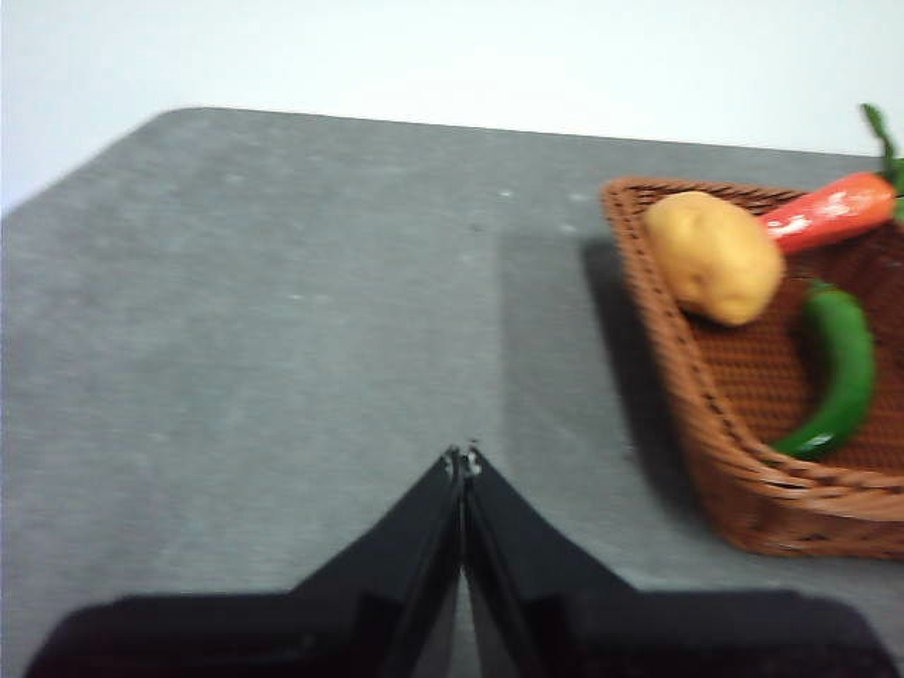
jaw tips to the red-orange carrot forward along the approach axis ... 30 cm.
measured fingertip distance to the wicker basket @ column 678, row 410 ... 15 cm.
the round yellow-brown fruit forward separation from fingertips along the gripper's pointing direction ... 24 cm.
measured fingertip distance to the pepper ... 26 cm.
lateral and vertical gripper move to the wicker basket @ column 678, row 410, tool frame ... Right 8 cm, then down 4 cm.
